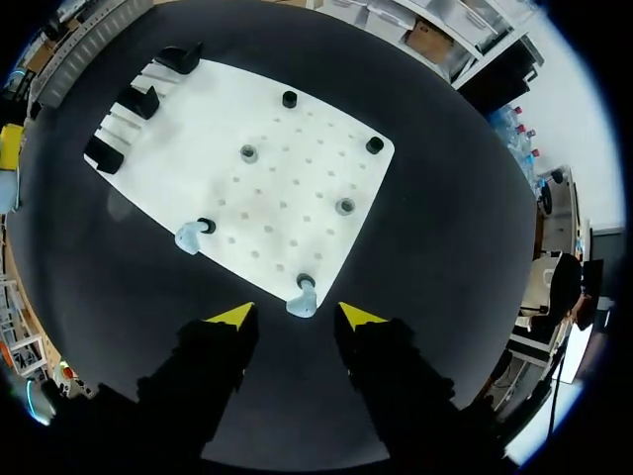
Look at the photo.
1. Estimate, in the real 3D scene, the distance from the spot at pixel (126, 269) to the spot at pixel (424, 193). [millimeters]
286 mm.
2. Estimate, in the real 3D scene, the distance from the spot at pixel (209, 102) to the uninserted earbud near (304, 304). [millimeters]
179 mm.
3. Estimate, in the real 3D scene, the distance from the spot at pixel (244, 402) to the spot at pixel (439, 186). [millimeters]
284 mm.
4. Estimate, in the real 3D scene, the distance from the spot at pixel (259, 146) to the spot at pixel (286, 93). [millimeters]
51 mm.
